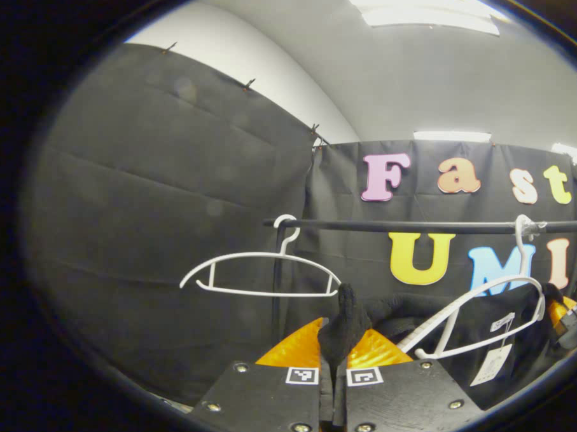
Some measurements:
Is the surface at [309, 192] nearer to the point the photo was taken from than the surface at [453, 243]?
(1) No
(2) Yes
1
whats closer to the camera the surface at [352, 200] or the surface at [175, 121]
(1) the surface at [175, 121]
(2) the surface at [352, 200]
1
If I'm looking through this camera, how far away is the surface at [268, 170]?
(1) 60.6 centimeters
(2) 113.5 centimeters
(3) 212.5 centimeters
(4) 397.8 centimeters
2
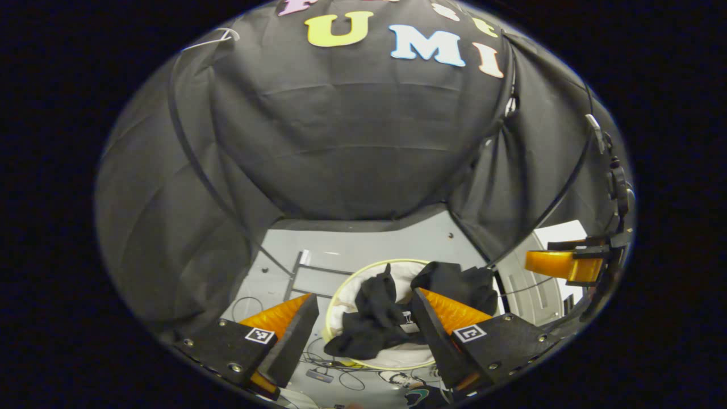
If I'm looking through this camera, how far away is the surface at [468, 322]?
(1) 4.7 centimeters
(2) 7.2 centimeters
(3) 3.1 centimeters
2
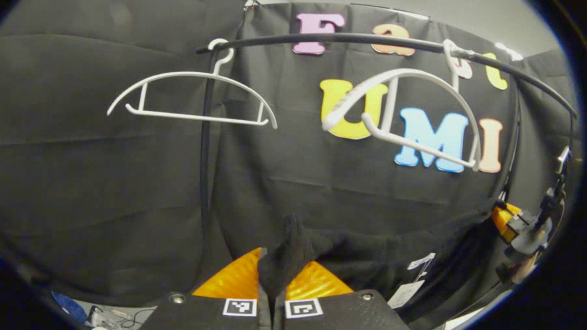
If I'm looking through this camera, how far away is the surface at [349, 169]?
(1) 93.2 centimeters
(2) 61.4 centimeters
1
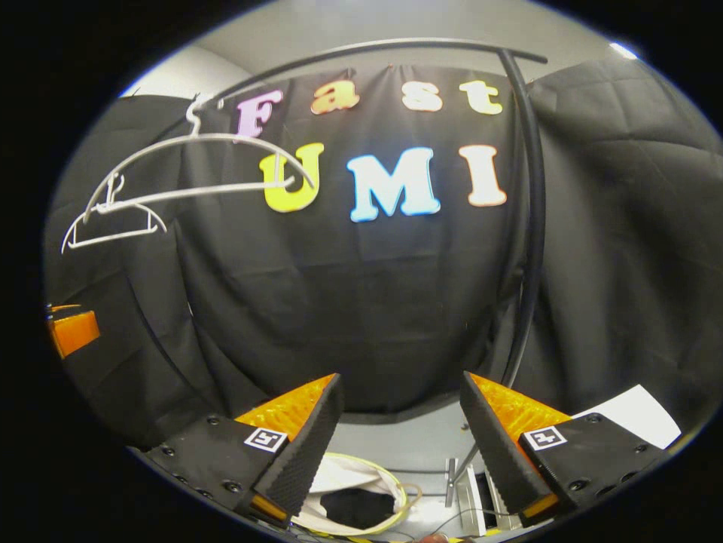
If I'm looking through this camera, how far away is the surface at [525, 366]?
(1) 267.6 centimeters
(2) 77.3 centimeters
(3) 41.5 centimeters
(4) 143.8 centimeters
2
